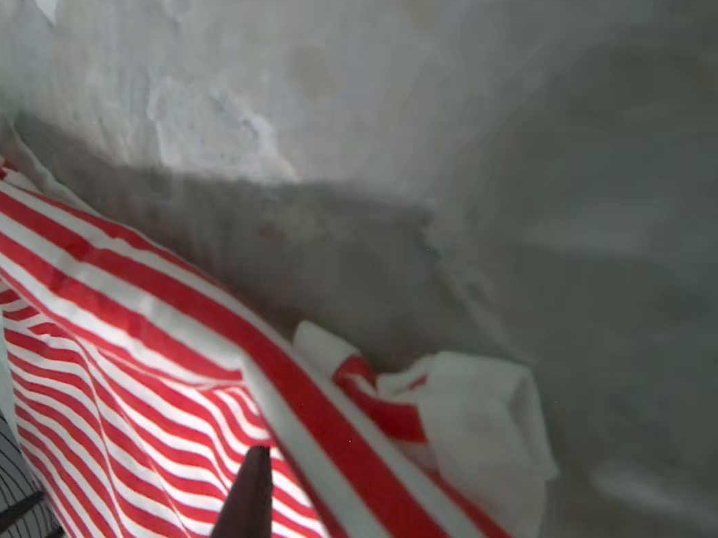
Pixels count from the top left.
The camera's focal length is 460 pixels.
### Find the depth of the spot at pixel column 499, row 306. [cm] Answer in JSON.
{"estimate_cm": 7.2}

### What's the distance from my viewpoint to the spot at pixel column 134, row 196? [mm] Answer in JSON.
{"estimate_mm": 117}

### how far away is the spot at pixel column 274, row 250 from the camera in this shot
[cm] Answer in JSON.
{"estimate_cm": 9.4}

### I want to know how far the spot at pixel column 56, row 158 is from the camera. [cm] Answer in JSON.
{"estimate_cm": 13.7}

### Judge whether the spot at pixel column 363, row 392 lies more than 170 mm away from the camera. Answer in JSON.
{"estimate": false}

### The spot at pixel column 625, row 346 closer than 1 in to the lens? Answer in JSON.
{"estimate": false}

